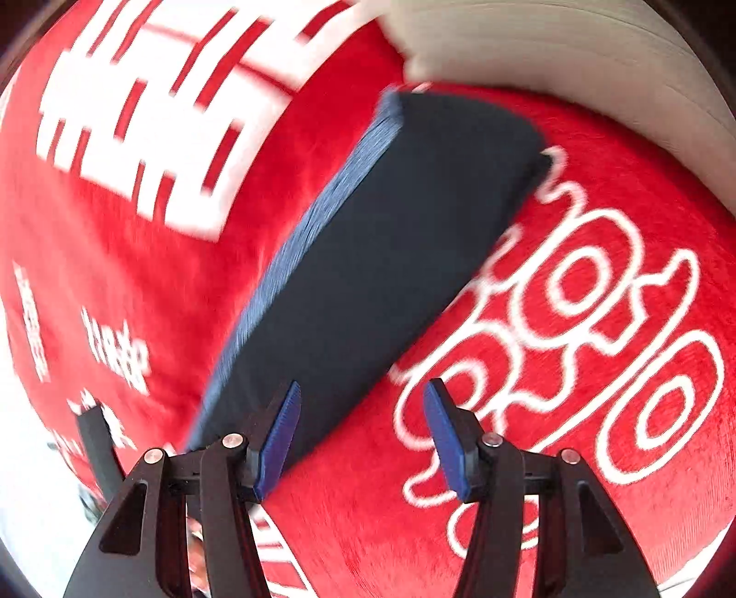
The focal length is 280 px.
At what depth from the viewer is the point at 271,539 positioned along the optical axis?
0.733 ft

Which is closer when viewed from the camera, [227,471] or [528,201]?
[227,471]

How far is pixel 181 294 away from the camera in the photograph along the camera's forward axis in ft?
0.882

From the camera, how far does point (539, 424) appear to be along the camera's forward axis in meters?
0.101

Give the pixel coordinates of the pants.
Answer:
(391, 258)

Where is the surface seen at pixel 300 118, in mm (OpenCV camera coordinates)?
(-55, -168, 203)

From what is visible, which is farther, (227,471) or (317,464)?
(317,464)

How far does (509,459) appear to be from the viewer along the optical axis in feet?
0.210

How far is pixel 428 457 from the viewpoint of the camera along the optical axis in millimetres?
135

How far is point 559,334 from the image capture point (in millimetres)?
103

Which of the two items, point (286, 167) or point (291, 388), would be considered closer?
point (291, 388)

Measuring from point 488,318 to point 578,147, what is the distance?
112 millimetres

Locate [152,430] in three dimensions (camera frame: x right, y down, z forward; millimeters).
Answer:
(-425, 242, 415)

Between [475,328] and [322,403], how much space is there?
11.5cm

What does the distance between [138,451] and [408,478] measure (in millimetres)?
670

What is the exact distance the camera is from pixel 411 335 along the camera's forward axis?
16.1 cm

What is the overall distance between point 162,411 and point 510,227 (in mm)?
546

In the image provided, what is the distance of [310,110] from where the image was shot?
0.659ft
